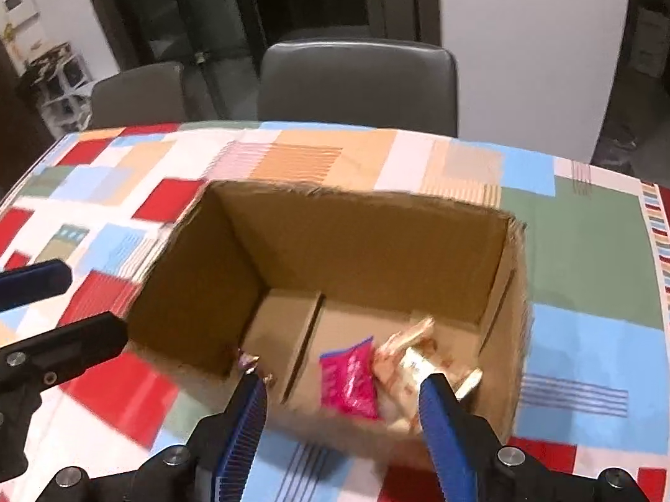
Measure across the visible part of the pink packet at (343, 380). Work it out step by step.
Real size ≈ 4.2 cm
Edges: (321, 383), (372, 378)
Size in the image = sqrt((372 - 321)^2 + (383 - 378)^2) = 51 px
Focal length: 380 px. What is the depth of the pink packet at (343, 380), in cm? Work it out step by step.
Distance = focal length * real size / size in the image = 380 * 4.2 / 51 = 31.3 cm
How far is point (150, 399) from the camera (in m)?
0.35
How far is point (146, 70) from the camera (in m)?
0.69
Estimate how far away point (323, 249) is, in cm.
31.2
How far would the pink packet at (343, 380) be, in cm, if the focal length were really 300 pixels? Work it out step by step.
Distance = focal length * real size / size in the image = 300 * 4.2 / 51 = 24.7 cm
